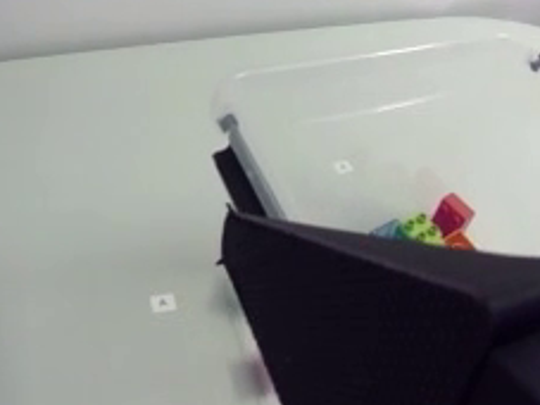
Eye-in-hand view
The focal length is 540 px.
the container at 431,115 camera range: 0.634 m.
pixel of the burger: Can't see any burger.
